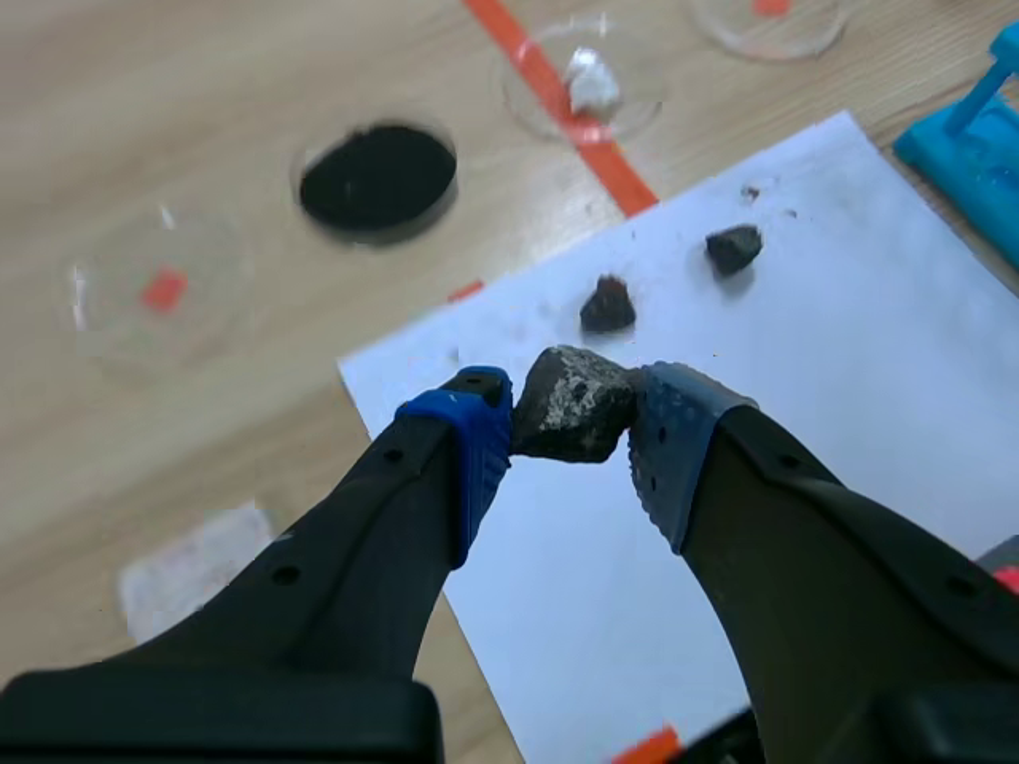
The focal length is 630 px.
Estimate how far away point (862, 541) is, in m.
0.080
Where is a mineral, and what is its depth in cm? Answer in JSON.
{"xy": [573, 403], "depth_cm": 12.5}
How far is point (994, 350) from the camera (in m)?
0.283
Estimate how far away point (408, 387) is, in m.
0.286
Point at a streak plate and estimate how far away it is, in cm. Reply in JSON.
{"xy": [193, 564], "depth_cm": 24.6}
